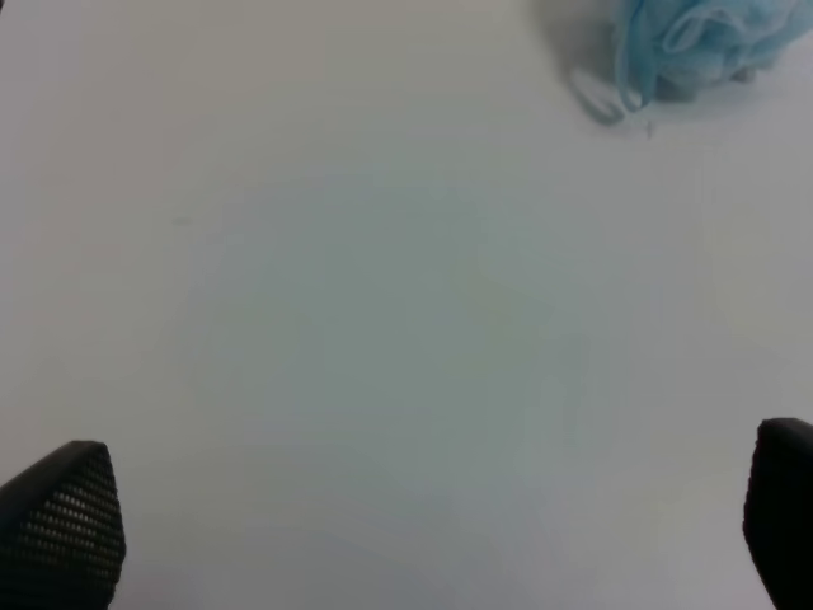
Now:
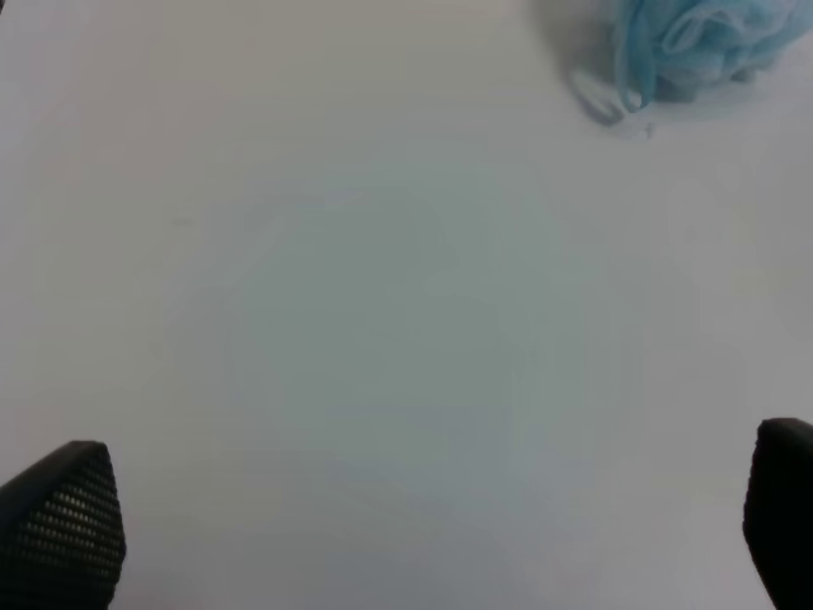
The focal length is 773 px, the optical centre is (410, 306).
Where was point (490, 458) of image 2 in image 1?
[491, 457]
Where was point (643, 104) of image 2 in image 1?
[643, 104]
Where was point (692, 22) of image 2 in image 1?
[693, 21]
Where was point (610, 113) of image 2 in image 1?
[610, 113]
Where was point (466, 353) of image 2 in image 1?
[467, 353]
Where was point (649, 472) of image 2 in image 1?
[650, 471]
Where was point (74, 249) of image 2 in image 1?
[74, 248]
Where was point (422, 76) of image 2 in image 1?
[422, 76]
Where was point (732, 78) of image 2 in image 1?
[732, 78]
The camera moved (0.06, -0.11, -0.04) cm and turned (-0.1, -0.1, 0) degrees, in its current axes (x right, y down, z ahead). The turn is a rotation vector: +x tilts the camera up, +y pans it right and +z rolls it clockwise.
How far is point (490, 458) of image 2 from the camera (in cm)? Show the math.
Match in image 1: (491, 457)
Lens distortion: small
Corrected for the turn = (491, 457) rotated by (0.1, 0.1, 0) degrees = (492, 456)
Shift in x = 492 − 490 = 2 px, too small to triangulate
Depth ≈ 37.9 cm
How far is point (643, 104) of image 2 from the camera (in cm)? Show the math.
Match in image 1: (643, 104)
Lens distortion: small
Corrected for the turn = (643, 104) rotated by (0.1, 0.1, 0) degrees = (645, 102)
Shift in x = 645 − 643 = 2 px, too small to triangulate
Depth ≈ 48.4 cm
